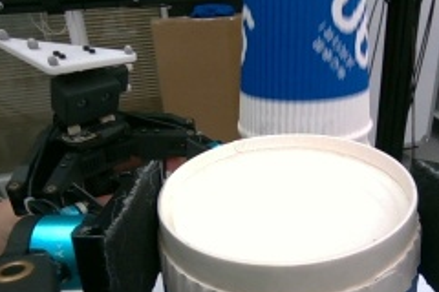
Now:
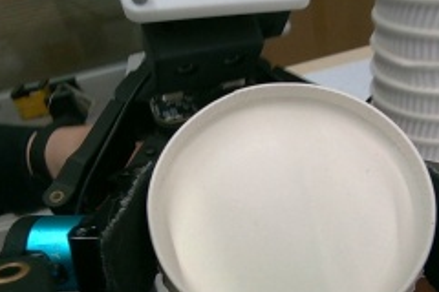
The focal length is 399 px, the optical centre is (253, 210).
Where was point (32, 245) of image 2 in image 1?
on the gripper
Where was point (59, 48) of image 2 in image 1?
out of view
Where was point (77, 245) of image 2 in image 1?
on the gripper
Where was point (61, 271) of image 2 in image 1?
on the gripper
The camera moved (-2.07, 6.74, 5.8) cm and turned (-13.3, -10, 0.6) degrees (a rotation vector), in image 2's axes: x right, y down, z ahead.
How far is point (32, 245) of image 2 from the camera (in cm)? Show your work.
Same point in image 1: it moves with the camera, so can't triangulate
Depth ≈ 8.3 cm
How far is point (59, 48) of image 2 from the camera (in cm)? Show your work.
Same point in image 1: out of view, so can't triangulate
Depth ≈ 235.2 cm
